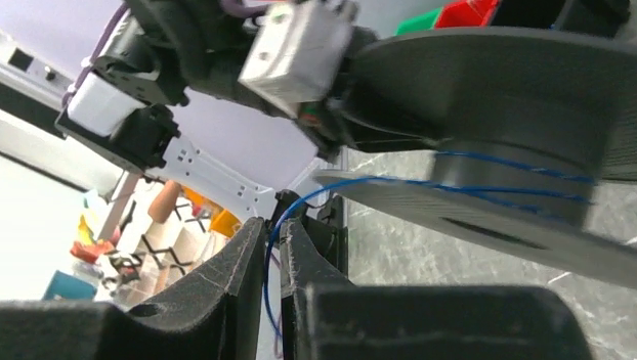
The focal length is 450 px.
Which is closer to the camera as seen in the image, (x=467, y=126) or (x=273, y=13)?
(x=273, y=13)

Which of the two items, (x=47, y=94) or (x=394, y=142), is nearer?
(x=394, y=142)

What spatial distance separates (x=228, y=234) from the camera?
124.3cm

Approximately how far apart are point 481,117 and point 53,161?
3683mm

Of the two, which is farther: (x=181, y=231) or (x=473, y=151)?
(x=181, y=231)

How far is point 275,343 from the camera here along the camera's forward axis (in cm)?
78.0

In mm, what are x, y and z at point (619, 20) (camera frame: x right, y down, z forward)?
(315, -167, 479)

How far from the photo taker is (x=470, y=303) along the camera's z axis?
0.034 metres

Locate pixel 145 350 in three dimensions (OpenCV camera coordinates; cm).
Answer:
(-1.6, 1.6, 4.1)

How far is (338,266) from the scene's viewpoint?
71.7 centimetres

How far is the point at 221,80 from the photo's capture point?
0.303 metres

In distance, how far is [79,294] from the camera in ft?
8.982

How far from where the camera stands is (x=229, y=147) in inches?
40.41

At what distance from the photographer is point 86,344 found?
0.100 ft

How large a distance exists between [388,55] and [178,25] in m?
0.126

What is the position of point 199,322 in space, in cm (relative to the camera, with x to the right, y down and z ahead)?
(-1.5, 1.8, 5.5)

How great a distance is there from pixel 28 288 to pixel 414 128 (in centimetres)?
325.6

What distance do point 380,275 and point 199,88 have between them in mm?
408

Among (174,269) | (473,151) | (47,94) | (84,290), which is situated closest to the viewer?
(473,151)

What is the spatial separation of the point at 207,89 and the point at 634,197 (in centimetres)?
36.5

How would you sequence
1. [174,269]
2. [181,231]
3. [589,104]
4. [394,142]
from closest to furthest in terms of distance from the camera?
1. [589,104]
2. [394,142]
3. [174,269]
4. [181,231]

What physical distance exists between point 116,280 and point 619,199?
281.6cm

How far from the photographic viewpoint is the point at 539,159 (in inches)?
8.44
